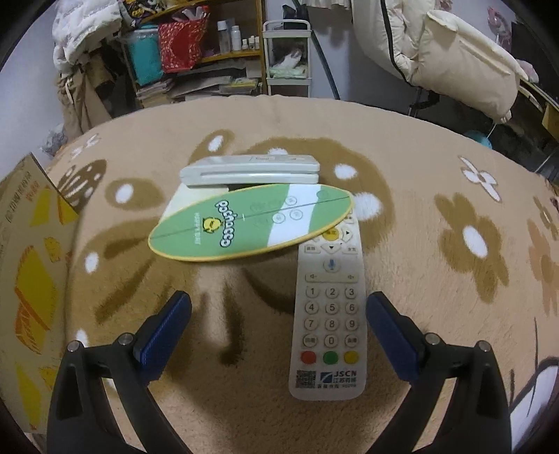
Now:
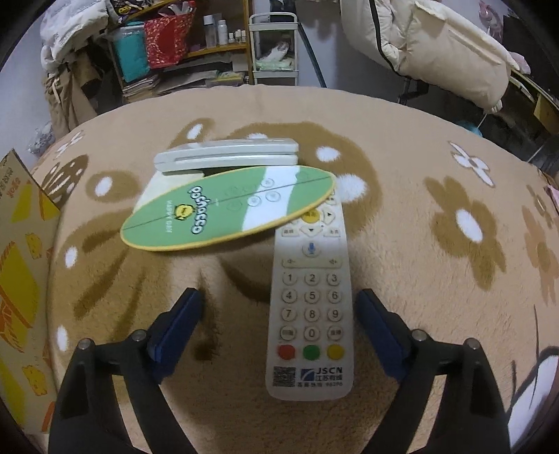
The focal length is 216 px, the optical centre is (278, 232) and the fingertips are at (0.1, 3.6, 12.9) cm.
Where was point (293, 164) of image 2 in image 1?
[315, 182]
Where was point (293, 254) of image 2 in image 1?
[315, 270]
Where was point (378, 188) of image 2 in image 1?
[392, 207]
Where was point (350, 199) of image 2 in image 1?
[365, 218]
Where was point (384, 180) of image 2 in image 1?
[397, 198]
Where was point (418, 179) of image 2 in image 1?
[429, 196]
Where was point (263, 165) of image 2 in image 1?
[286, 183]
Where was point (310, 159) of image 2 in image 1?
[328, 176]
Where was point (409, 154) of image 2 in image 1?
[422, 171]
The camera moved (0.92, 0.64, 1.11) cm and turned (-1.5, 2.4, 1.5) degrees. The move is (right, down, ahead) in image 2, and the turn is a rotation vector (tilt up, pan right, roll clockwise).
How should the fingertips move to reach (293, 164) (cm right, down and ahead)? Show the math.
In image 1: (315, 182)
Lens distortion: small
With the camera's turn undone = (315, 182) rotated by (1.5, -2.4, -1.5) degrees = (305, 175)
Shift in x = 305 - 293 = 12 px
Pixels from centre = 305 - 278 = 27 px
Depth = (focal length × move right - pixels from centre × move ahead) / shift = (216 × 0.92 - 27 × 1.11) / 12 = (198.72 - 29.97) / 12 = 168.75 / 12 = 14.1 cm
Right of the camera ≈ 1.1 cm
Down from the camera ≈ -4.6 cm
From the fingertips = (right, down, depth) - fingertips = (1.1, -4.6, 14.1) - (0.1, 3.6, 12.9) = (1.0, -8.2, 1.2) cm
Between the fingers? no
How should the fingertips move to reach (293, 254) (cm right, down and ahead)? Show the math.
In image 1: (315, 270)
Lens distortion: too large to triangulate
Depth by eye ≈ 11.9 cm
Right of the camera = (x - centre x) × depth / focal length = (293 - 278) × 11.9 / 216 = 0.8 cm
Down from the camera = (y - centre y) × depth / focal length = (254 - 232) × 11.9 / 216 = 1.2 cm
From the fingertips = (right, down, depth) - fingertips = (0.8, 1.2, 11.9) - (0.1, 3.6, 12.9) = (0.7, -2.4, -1.0) cm
Between the fingers? no
